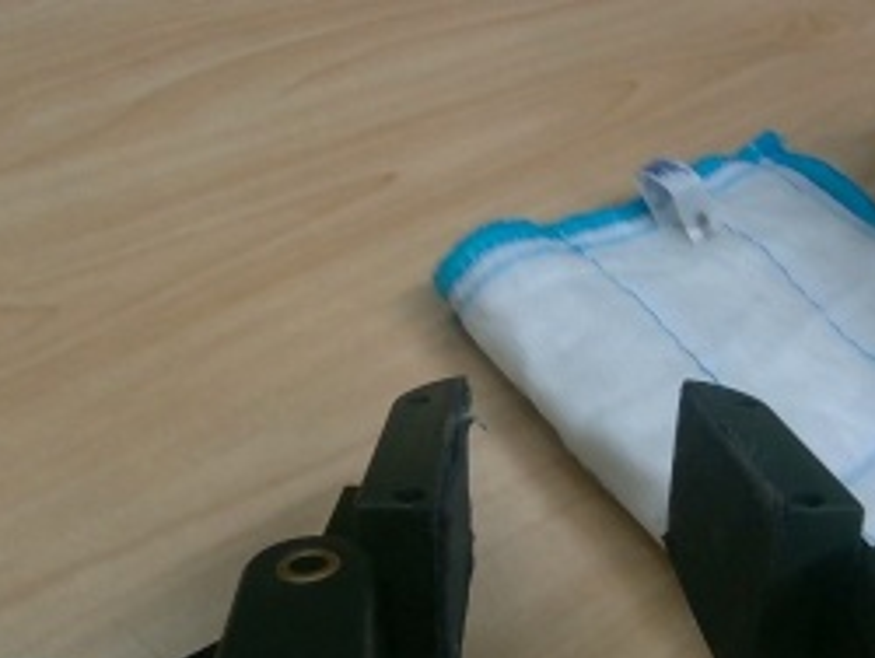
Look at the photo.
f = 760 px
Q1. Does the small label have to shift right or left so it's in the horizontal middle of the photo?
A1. left

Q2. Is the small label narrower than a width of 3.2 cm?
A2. Yep

